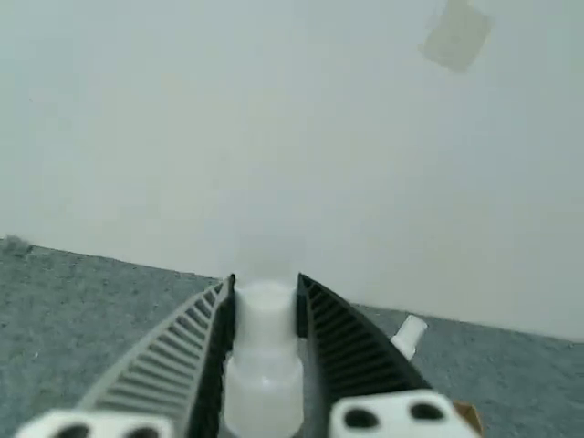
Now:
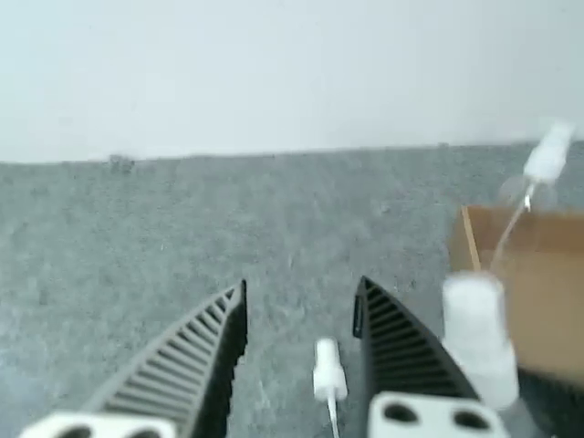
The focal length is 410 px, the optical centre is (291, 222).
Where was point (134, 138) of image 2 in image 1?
[40, 221]
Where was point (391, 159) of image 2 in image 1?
hidden
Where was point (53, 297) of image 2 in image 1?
out of view
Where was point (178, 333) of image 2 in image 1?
on the gripper
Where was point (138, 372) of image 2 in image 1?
on the gripper
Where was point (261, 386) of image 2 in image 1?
out of view
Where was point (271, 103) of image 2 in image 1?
[190, 225]
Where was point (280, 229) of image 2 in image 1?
hidden
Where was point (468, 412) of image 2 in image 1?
on the gripper
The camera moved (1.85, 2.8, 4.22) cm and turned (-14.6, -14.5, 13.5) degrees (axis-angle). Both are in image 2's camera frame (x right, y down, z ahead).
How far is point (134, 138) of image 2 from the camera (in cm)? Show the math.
Match in image 1: (40, 221)
Lens distortion: small
With the camera's turn undone = (40, 221) rotated by (14.6, 14.5, -13.5) degrees = (157, 163)
Parallax in y = 163 - 138 = 25 px
Pixels from centre = 163 - 222 = -59 px
Depth = (focal length · move down - pixels from centre · move ahead) / parallax = (410 · 2.8 - (-59) · 4.22) / 25 = (1148 - (-248.98)) / 25 = 1396.98 / 25 = 55.9 cm
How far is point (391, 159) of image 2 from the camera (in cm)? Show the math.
Match in image 1: hidden, so can't triangulate
Depth ≈ 52.2 cm
